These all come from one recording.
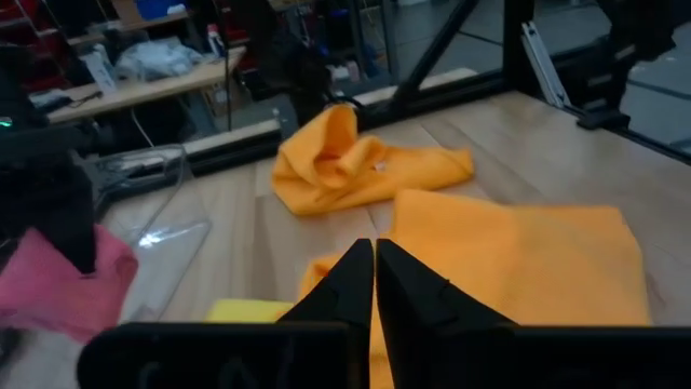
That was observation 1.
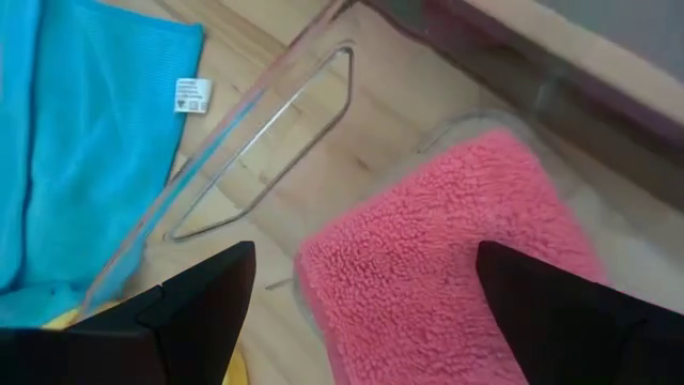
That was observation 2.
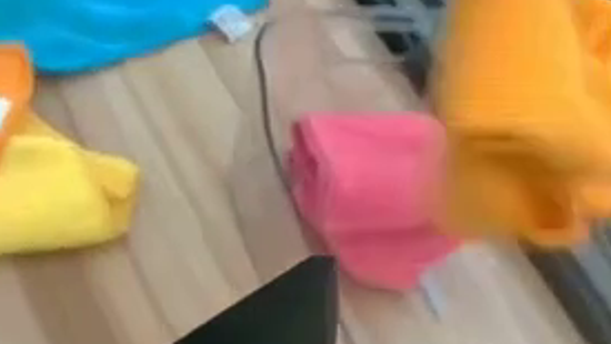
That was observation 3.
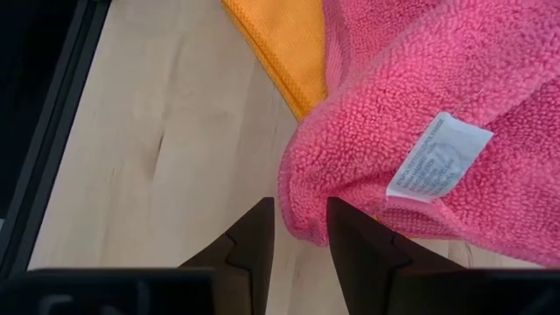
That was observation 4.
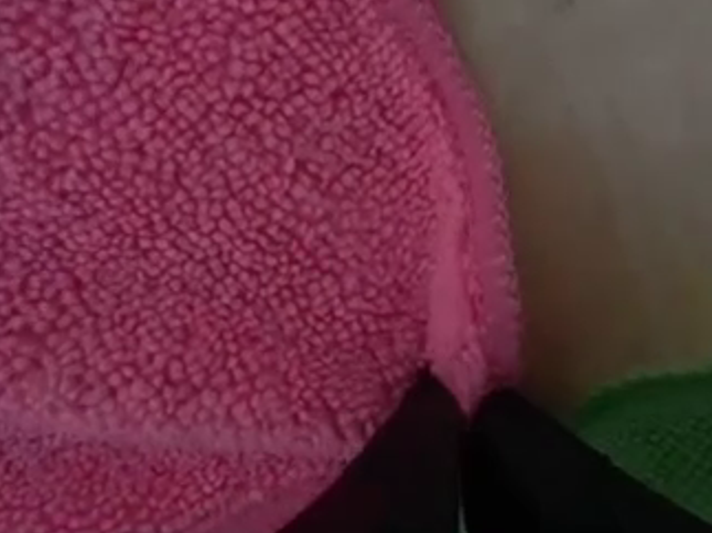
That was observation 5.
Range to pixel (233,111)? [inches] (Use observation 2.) around 8.8 in
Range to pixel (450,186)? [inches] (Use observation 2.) around 4.9 in
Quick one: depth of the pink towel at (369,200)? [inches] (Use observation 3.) around 14.8 in
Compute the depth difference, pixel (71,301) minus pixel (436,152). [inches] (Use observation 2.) around 2.7 in
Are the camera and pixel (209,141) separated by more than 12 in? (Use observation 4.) no
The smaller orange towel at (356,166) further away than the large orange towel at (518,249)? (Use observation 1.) yes
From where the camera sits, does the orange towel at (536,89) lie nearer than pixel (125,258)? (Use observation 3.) yes
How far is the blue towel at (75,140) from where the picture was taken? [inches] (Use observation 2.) around 9.8 in
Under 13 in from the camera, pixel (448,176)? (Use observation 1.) no
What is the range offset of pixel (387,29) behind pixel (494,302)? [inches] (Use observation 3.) around 4.1 in
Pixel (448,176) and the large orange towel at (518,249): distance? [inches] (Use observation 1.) around 7.2 in
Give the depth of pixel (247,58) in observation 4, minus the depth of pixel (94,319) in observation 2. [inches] 5.0 in
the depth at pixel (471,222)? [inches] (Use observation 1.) around 10.8 in
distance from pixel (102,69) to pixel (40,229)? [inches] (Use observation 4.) around 4.0 in
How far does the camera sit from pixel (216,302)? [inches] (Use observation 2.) around 3.1 in
